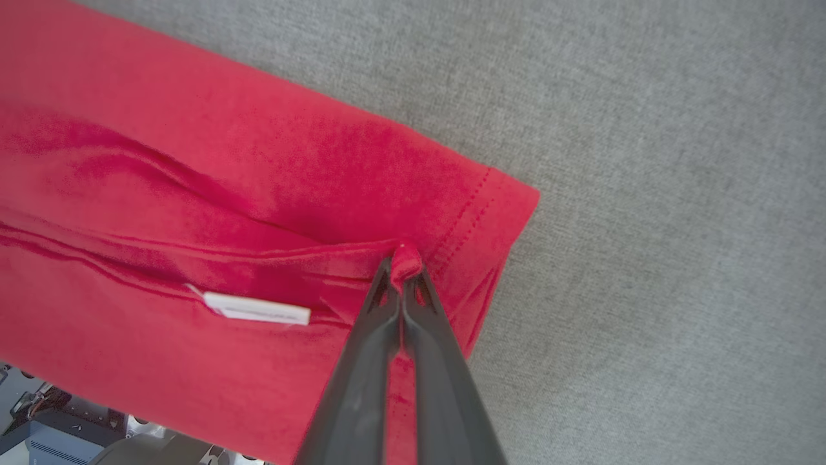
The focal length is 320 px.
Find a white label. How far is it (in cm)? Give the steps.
Pixel: (257, 309)
Endpoints: (204, 302), (309, 318)
Size in the image = √((309 - 204)² + (318 - 302)²) = 106 px
Physical size ≈ 3.6 cm
Distance from the camera = focal length × physical size / size in the image = 320 × 3.6 / 106 = 10.9 cm
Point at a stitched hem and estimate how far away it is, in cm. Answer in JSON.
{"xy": [477, 206], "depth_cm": 9.5}
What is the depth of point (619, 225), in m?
0.104
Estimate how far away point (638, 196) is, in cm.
10.2
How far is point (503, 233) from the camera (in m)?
0.098
